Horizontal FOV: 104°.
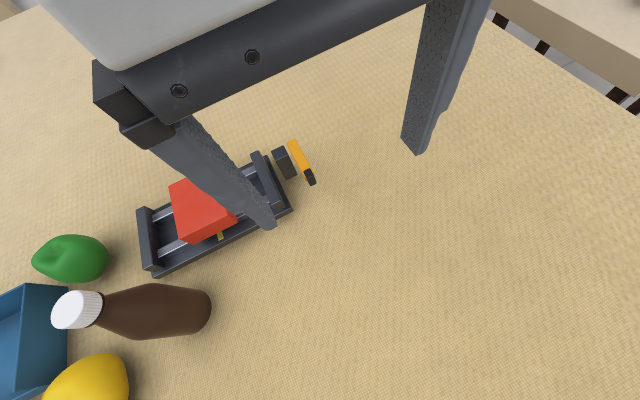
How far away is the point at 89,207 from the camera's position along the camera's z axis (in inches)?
17.45

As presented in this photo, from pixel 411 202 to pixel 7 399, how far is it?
1.948ft

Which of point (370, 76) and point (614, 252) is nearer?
point (614, 252)

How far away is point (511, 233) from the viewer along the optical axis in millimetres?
312

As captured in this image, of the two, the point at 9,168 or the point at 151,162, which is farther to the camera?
the point at 9,168

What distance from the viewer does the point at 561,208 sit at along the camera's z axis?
31.5cm

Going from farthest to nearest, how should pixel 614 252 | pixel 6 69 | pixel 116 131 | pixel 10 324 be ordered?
pixel 6 69
pixel 116 131
pixel 10 324
pixel 614 252

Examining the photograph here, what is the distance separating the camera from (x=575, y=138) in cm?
35.0

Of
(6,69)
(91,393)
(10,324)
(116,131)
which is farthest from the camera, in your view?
(6,69)

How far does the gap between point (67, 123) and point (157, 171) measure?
0.311 meters

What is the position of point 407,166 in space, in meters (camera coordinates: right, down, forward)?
(0.132, -0.050, 0.375)

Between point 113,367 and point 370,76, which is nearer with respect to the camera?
point 113,367

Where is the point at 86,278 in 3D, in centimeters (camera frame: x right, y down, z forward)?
(-32.7, 11.0, 34.9)

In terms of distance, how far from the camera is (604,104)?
14.34 inches

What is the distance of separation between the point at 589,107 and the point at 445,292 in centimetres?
35.5

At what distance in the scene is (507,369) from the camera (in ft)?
0.849

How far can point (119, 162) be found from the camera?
1.568ft

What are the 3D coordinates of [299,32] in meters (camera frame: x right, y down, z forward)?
(-0.006, -0.051, 0.076)

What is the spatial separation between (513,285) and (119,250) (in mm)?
554

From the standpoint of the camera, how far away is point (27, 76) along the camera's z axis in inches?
26.43

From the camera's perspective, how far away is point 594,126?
0.353 metres

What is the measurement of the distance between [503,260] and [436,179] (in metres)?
0.130

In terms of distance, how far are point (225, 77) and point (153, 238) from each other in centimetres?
36.3
